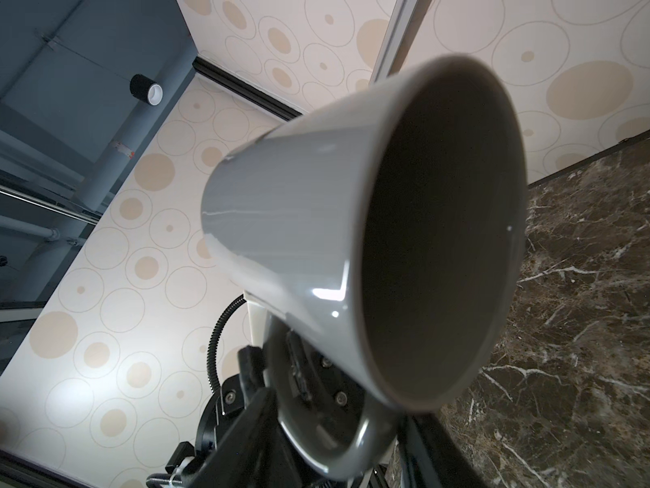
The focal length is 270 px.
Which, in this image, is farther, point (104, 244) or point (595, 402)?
point (104, 244)

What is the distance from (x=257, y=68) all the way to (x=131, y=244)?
559mm

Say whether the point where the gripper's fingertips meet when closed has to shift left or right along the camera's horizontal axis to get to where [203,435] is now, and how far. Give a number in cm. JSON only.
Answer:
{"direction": "left", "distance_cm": 10.1}

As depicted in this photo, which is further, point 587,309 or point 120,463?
point 120,463

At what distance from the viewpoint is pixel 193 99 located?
829 mm

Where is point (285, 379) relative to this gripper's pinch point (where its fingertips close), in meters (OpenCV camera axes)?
(-0.019, 0.001, 0.016)

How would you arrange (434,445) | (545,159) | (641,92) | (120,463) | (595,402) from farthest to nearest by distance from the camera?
(120,463)
(545,159)
(641,92)
(595,402)
(434,445)

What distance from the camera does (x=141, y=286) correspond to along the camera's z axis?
73.6cm

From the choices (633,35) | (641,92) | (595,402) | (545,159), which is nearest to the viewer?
(595,402)

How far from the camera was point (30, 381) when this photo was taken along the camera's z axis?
682 millimetres

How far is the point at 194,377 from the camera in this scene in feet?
2.35

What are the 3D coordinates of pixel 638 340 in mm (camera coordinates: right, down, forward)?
(366, 105, 300)

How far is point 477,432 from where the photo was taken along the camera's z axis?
464 mm

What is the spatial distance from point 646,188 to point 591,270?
0.12 m

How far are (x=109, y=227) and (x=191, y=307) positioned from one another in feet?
0.96

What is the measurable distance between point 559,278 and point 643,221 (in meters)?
0.13

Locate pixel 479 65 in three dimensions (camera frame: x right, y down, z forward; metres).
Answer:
(0.035, -0.038, 0.060)

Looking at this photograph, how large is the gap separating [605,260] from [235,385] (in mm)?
507

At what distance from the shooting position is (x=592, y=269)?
38.6 cm

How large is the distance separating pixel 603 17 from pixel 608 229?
0.887 feet

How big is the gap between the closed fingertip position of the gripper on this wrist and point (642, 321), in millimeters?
429

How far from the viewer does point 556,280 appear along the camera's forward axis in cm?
43.7

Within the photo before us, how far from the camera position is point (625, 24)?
333mm

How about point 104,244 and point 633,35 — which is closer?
point 633,35

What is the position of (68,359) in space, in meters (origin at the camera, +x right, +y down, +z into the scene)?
(-0.625, 0.263, 0.695)

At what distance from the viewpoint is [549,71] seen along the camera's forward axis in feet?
1.38

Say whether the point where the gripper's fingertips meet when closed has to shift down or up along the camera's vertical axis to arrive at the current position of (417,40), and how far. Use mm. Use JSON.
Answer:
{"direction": "up", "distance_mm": 395}
